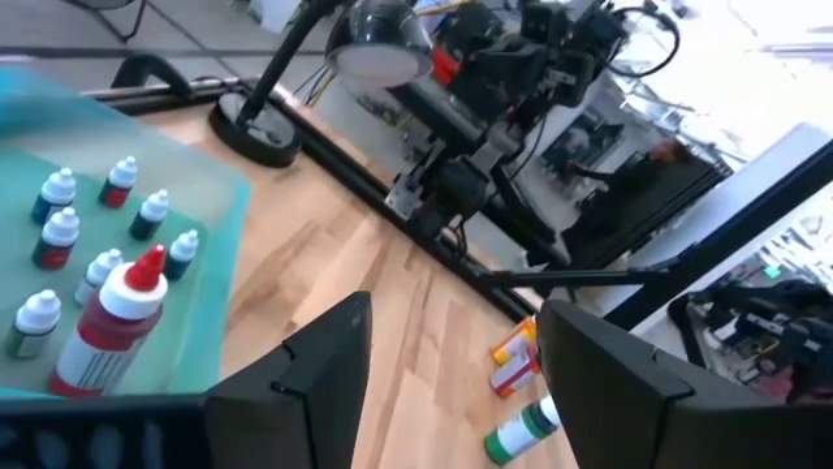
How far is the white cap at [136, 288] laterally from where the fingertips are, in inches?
Roughly 6.1 inches left.

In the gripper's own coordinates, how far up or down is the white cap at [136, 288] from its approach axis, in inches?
It's 1.6 inches down in the gripper's frame.

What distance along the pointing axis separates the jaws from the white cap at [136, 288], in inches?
The white cap at [136, 288] is 3.7 inches ahead.

